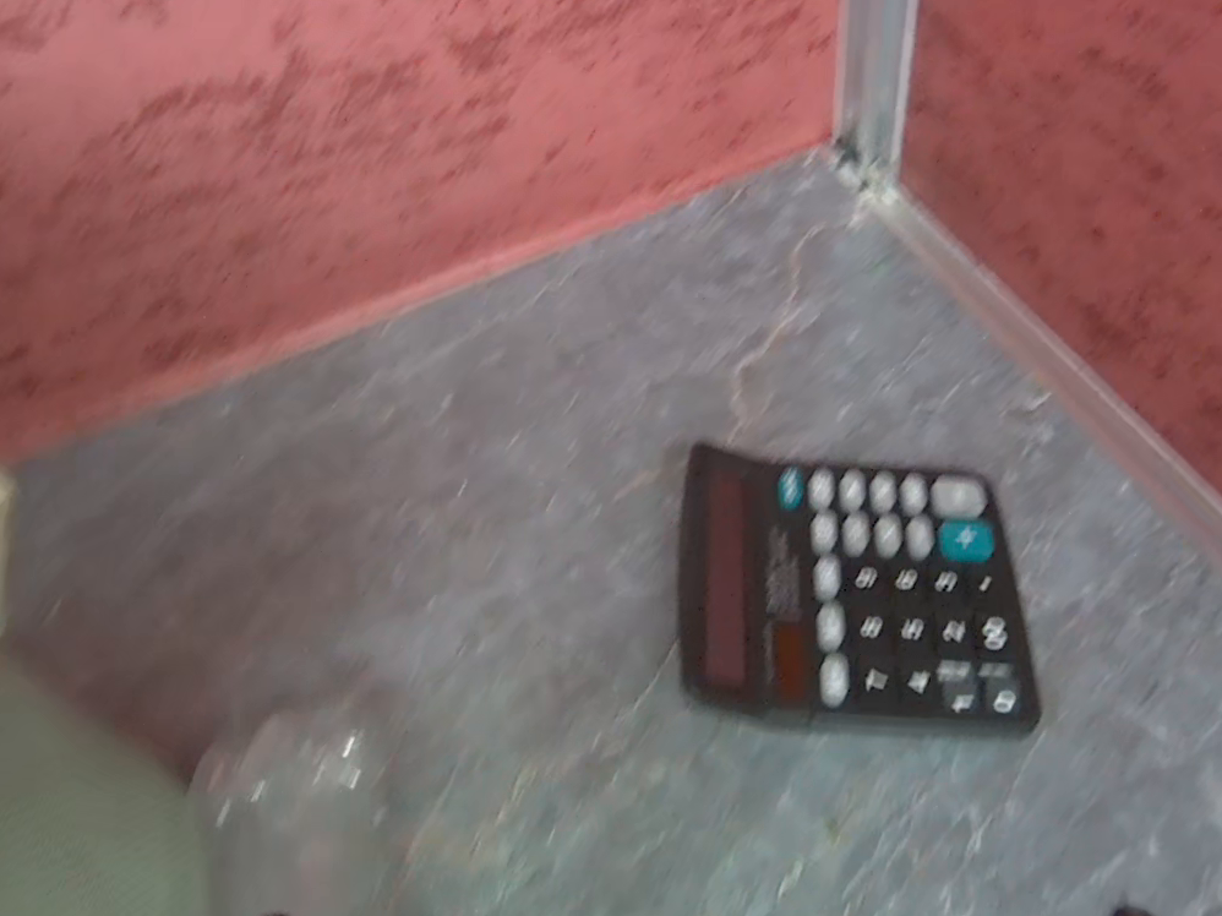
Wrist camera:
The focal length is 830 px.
width of the black calculator? Tell me briefly.
=> Looks like 143mm.
What's the distance from my viewpoint to the black calculator? Answer in a sentence.
=> Its depth is about 353mm.
